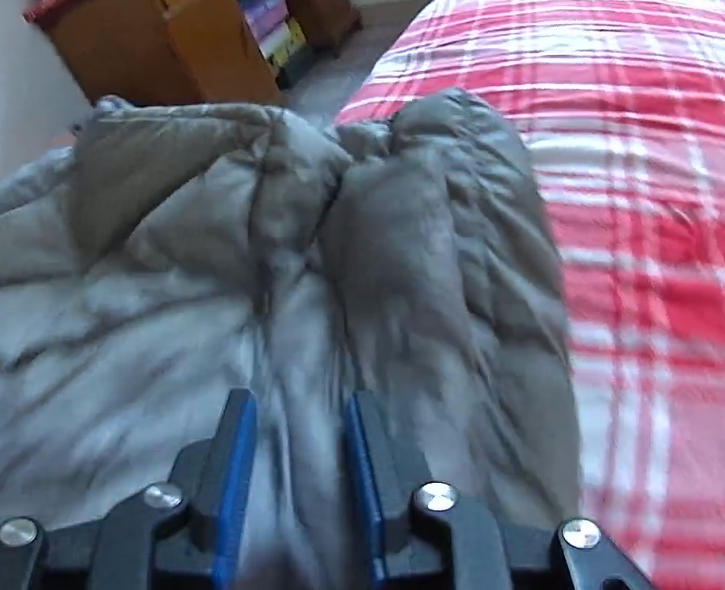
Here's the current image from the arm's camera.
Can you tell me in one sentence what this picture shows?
A gripper with blue-lined jaws is held over a grey padded item, possibly a jacket, lying on a red and white plaid cloth, with brown wooden furniture in the background.

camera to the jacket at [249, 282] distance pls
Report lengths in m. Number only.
0.175

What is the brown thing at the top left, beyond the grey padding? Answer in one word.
Furniture

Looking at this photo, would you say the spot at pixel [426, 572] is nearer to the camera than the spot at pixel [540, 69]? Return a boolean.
True

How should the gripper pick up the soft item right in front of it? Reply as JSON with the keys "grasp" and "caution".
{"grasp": "Pinch a raised fold of the fabric between the two jaws and lift slowly", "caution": "Close gently so the thin fabric doesn't snag or tear, and avoid catching the cloth underneath"}

